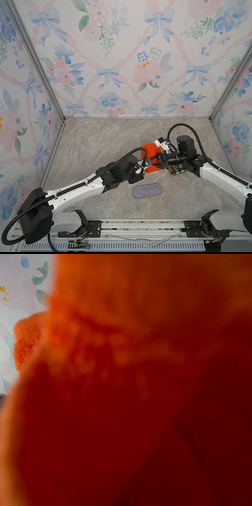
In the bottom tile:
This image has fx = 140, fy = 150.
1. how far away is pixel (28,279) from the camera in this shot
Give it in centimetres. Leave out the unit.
47.1
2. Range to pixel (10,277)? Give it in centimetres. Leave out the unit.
43.8
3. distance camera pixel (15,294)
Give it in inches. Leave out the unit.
18.2
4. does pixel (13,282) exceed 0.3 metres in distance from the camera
yes
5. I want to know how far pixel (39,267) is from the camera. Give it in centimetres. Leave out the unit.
47.9
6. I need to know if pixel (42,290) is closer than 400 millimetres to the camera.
no
